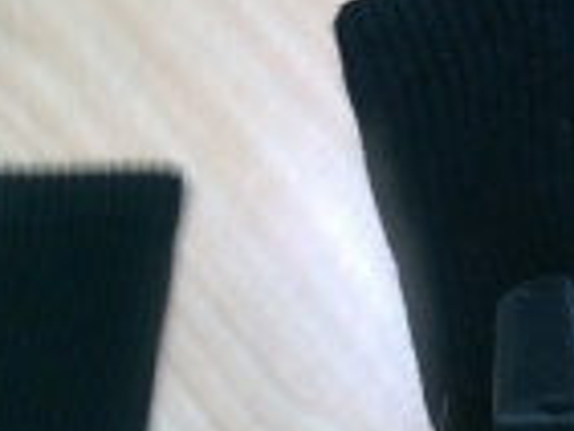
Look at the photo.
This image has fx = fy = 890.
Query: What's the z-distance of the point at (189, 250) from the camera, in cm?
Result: Approx. 26.6 cm
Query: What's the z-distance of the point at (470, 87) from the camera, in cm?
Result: Approx. 11.5 cm
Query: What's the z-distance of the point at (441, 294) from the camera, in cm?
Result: Approx. 12.2 cm
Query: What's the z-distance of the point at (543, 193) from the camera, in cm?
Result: Approx. 11.2 cm
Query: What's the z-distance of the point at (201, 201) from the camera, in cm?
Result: Approx. 27.5 cm
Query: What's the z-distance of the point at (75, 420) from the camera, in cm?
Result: Approx. 23.5 cm
